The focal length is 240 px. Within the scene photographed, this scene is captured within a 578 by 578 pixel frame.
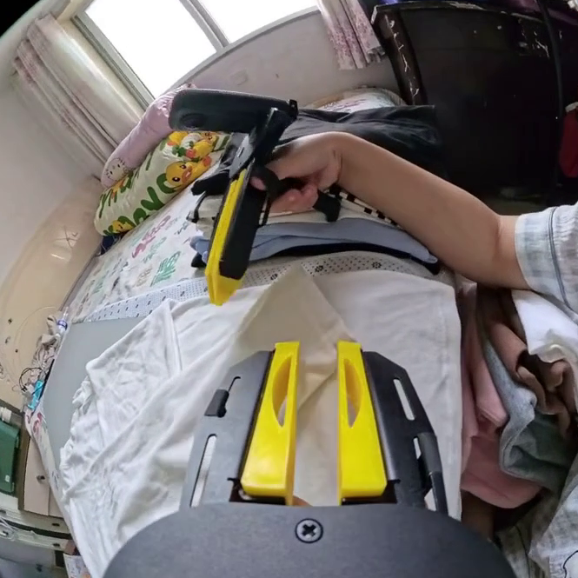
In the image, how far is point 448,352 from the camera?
21.6cm

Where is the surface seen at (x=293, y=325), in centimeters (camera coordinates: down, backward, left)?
(4.0, -26.7, -0.5)

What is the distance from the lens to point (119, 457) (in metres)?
0.286

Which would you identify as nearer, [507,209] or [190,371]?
[190,371]

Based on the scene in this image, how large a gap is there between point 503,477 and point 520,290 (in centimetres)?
36.5

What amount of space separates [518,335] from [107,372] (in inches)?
31.53

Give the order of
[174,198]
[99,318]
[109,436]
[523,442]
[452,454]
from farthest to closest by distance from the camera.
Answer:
[174,198]
[99,318]
[109,436]
[523,442]
[452,454]

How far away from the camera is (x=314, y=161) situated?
271 millimetres

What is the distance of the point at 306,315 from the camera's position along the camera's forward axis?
0.267 metres

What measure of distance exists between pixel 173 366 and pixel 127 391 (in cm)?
15.8

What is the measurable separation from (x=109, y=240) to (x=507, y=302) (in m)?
2.564

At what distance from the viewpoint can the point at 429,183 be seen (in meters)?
0.274

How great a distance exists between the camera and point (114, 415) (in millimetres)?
369

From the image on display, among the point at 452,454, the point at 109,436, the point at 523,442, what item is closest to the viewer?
the point at 452,454

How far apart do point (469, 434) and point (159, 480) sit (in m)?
0.464

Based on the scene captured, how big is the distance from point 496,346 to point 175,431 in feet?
1.521

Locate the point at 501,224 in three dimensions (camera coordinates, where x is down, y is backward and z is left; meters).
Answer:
(-0.111, -0.269, -0.299)

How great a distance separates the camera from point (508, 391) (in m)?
0.222

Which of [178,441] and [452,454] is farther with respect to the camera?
[178,441]

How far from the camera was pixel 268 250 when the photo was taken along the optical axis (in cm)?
43.4

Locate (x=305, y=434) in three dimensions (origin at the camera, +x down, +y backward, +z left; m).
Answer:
(0.133, -0.198, -0.013)

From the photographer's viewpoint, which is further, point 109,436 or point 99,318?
point 99,318

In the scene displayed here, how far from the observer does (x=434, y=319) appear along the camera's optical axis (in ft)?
0.783
